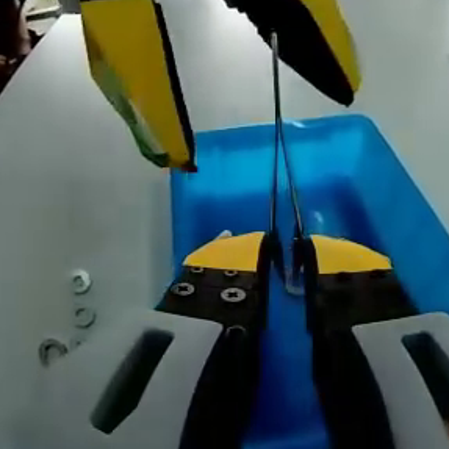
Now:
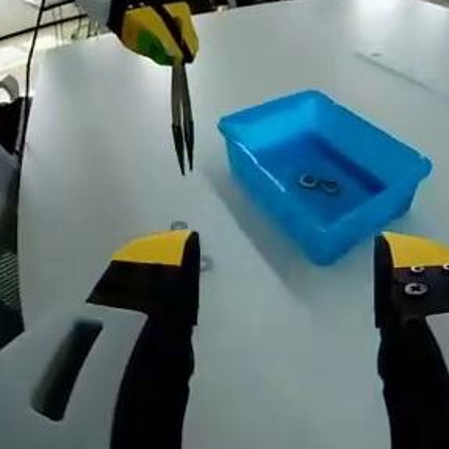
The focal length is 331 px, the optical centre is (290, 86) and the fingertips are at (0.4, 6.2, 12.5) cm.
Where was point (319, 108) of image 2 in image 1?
[366, 147]
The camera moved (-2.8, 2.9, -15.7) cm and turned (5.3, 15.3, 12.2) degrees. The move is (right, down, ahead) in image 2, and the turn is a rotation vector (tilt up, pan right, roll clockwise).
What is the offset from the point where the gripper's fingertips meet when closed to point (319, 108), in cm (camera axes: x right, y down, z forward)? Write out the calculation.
Same point in image 1: (366, 147)
Lens distortion: small
Without the rotation = (366, 147) rotated by (-5.3, -15.3, -12.2) degrees = (292, 169)
Shift in y = 169 - 108 = 61 px
Pixels from centre = 169 - 86 = 83 px
Depth = (focal length * move down - pixels from centre * move ahead) / shift = (331 * 2.9 - 83 * (-15.7)) / 61 = (959.9 - (-1303.1)) / 61 = 2263 / 61 = 37.1 cm
Right of the camera = (x - centre x) * depth / focal length = (319 - 290) * 37.1 / 331 = 3.3 cm
Down from the camera = (y - centre y) * depth / focal length = (108 - 86) * 37.1 / 331 = 2.5 cm
From the fingertips = (right, down, depth) - fingertips = (3.3, 2.5, 37.1) - (0.4, 6.2, 12.5) = (2.9, -3.7, 24.6) cm
Would the fingertips close on that exact spot? no
